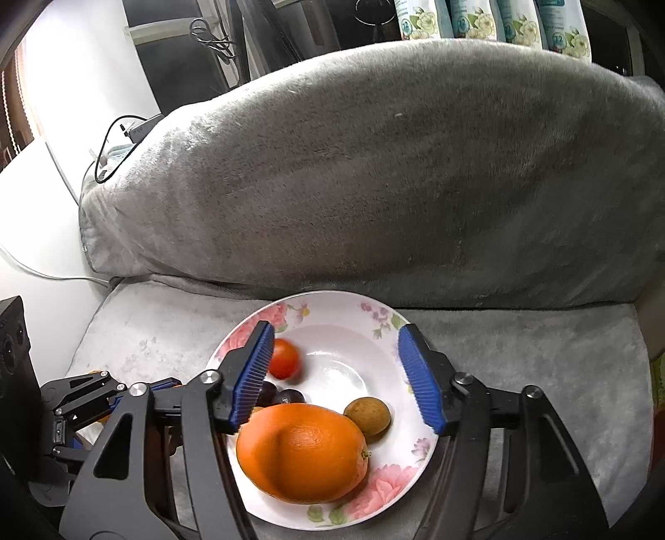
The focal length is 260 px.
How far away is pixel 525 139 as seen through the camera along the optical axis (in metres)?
0.091

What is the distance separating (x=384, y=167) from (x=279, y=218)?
0.251 ft

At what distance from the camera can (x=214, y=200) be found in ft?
0.545

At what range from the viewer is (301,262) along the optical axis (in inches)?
7.65

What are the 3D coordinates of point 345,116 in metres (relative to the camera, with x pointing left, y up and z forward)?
(-0.006, 0.073, 0.114)

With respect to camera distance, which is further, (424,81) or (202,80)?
(202,80)

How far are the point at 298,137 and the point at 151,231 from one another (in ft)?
0.699

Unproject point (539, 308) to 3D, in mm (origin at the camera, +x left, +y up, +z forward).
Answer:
(-170, -39, 159)

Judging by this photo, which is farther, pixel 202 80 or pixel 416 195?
pixel 202 80

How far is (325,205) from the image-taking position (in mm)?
152

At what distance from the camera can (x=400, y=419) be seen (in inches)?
5.23

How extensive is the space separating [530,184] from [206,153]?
0.652 ft

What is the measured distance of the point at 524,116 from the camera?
84 millimetres

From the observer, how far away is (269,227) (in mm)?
174

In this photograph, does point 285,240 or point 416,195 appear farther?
point 285,240

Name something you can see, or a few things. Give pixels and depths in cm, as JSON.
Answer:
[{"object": "red tomato", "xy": [285, 357], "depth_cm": 17.9}]

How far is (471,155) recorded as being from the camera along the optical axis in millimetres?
109

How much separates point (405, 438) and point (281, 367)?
103 millimetres
